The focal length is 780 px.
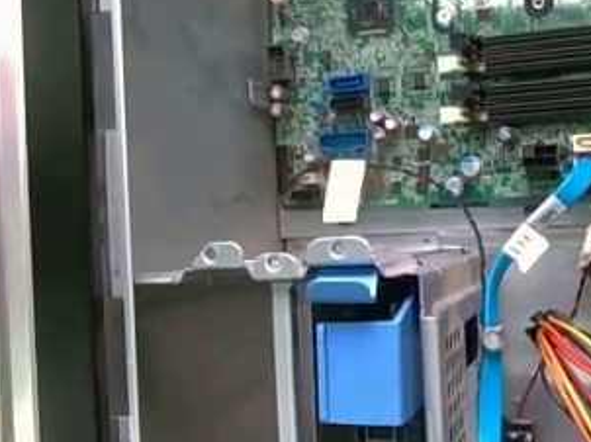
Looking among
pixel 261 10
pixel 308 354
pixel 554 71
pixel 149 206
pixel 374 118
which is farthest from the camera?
pixel 261 10

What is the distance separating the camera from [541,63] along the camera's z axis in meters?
0.305

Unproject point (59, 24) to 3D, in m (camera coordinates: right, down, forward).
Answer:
(-0.062, -0.052, 0.209)

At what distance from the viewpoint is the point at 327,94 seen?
1.131 ft

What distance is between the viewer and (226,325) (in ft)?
1.024

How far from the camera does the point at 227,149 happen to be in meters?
0.322

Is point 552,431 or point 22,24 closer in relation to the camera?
point 22,24

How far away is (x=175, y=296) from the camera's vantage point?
0.272 meters

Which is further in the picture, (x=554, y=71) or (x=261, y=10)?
(x=261, y=10)

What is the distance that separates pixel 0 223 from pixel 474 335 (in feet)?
0.942

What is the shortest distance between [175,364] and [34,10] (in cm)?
12.5

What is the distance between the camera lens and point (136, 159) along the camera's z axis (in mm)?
266

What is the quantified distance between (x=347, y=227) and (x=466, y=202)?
5.6 centimetres

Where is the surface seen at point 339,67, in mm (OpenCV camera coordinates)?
(20, -68, 344)

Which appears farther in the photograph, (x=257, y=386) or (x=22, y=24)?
(x=257, y=386)

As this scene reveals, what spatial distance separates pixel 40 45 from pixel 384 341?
0.120 metres

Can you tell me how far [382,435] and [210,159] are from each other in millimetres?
148

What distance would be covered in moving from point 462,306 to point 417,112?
0.114 m

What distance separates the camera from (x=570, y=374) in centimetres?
26.2

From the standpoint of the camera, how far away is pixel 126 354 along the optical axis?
21.0 centimetres

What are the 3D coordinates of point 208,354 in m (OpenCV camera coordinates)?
(-0.032, 0.051, 0.296)

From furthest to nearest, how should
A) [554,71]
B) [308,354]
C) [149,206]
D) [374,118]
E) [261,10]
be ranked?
[261,10] → [374,118] → [554,71] → [149,206] → [308,354]

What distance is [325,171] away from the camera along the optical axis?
345mm
